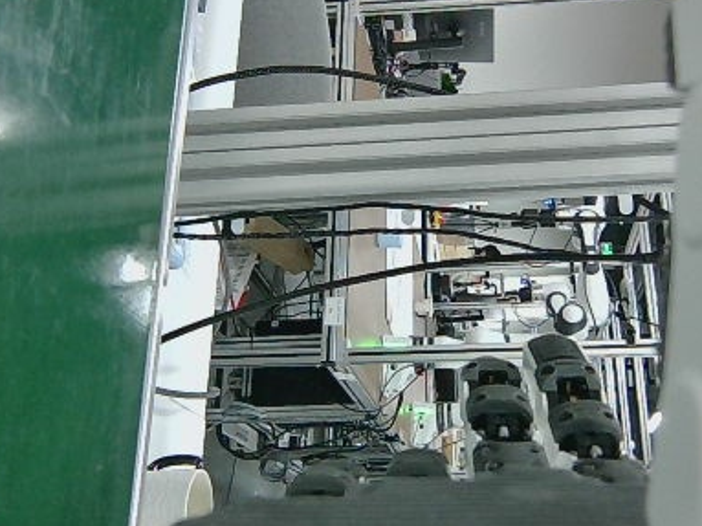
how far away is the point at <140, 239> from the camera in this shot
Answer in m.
Its depth is about 0.335 metres.
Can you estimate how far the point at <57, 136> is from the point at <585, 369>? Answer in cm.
About 17.3 centimetres, straight-line.
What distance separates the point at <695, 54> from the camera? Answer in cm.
7.0 centimetres from the camera.
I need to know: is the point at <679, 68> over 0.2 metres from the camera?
Nope.
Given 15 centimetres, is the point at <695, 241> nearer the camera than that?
Yep.
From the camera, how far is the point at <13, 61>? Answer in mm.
The point at <13, 61> sits about 243 millimetres away.
